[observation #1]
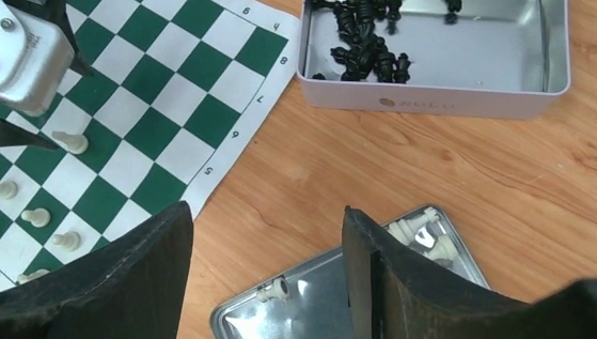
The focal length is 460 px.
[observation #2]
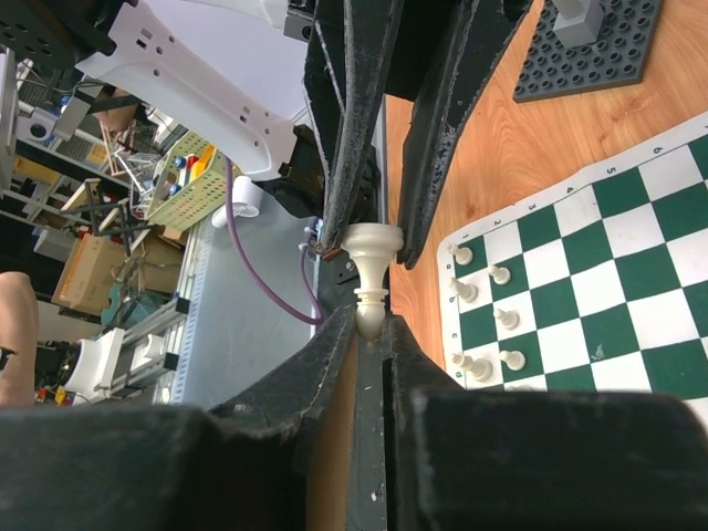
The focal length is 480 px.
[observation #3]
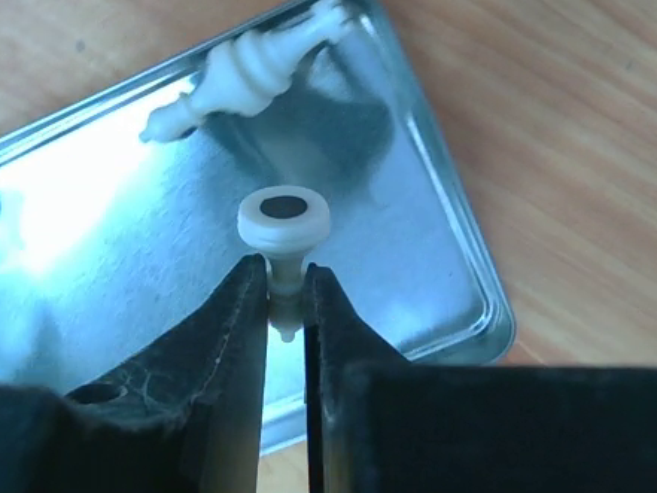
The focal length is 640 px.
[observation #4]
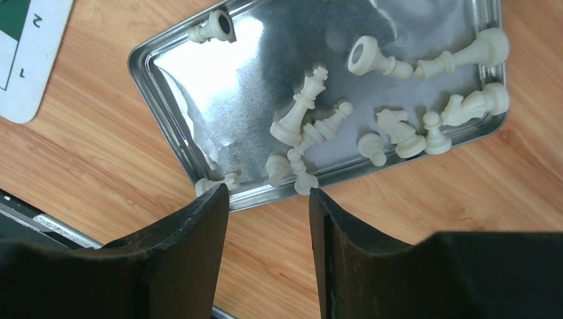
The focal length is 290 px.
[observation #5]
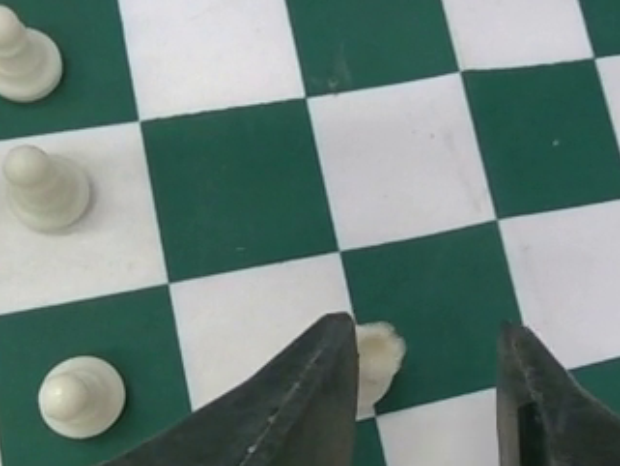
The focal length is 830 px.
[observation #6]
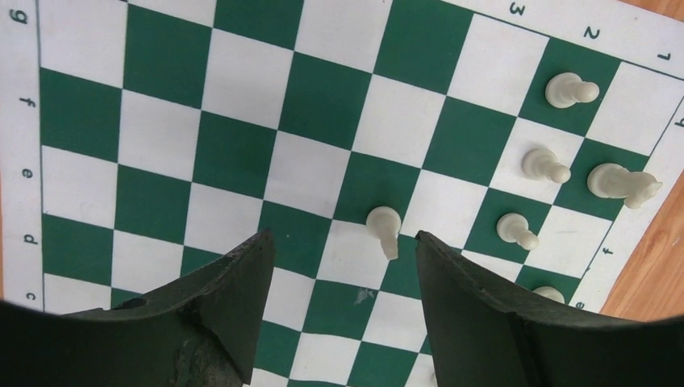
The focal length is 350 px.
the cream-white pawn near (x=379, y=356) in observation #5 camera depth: 0.177 metres
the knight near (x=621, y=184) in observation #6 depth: 0.163 metres
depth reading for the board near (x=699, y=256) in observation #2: 0.309 metres
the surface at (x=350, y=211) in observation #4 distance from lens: 0.206 metres
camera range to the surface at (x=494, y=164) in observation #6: 0.176 metres
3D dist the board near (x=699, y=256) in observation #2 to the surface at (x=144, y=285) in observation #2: 3.121 metres
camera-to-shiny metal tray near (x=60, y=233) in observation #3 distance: 0.185 metres
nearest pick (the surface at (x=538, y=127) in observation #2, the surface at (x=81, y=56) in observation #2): The surface at (x=81, y=56) in observation #2
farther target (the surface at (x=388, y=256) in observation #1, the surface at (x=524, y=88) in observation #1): The surface at (x=524, y=88) in observation #1
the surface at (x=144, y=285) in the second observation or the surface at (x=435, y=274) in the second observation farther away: The surface at (x=144, y=285) in the second observation
